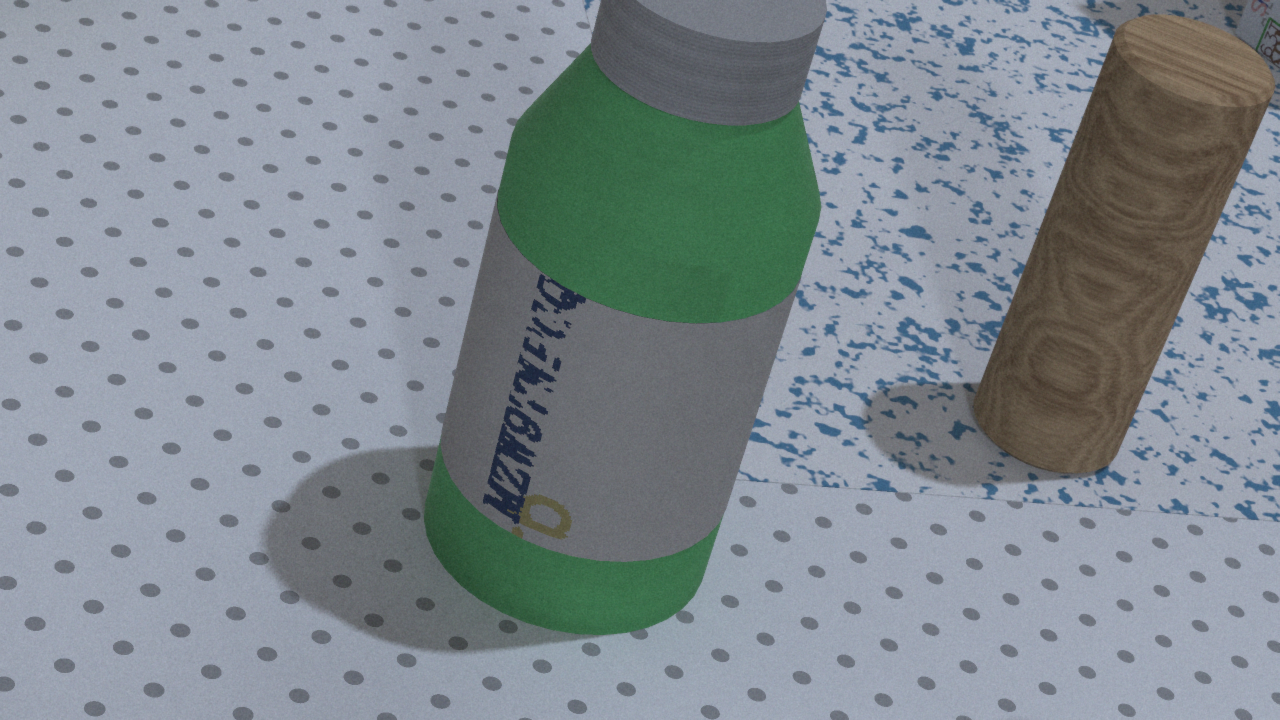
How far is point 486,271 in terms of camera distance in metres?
0.373

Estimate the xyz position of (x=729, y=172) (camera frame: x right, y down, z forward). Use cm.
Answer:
(1.2, -2.5, 35.0)

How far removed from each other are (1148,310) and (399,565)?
0.433ft

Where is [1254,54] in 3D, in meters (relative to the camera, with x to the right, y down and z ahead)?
(0.100, -0.049, 0.421)

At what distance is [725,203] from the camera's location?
0.350 metres

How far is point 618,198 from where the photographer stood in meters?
0.349

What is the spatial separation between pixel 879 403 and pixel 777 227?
105 mm

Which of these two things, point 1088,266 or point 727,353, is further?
point 1088,266

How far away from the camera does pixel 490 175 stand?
19.14 inches

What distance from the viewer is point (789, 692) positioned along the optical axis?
15.39 inches

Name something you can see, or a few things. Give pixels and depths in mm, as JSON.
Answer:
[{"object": "cylinder", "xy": [1121, 240], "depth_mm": 422}]

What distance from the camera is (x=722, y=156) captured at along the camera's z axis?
34.9cm

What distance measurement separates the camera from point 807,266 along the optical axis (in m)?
0.486

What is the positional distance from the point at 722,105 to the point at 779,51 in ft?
0.034

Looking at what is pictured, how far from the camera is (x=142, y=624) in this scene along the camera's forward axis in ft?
1.218

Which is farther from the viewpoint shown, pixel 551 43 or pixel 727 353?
pixel 551 43

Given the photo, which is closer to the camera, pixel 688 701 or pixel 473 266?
pixel 688 701

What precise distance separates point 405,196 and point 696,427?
0.400 ft
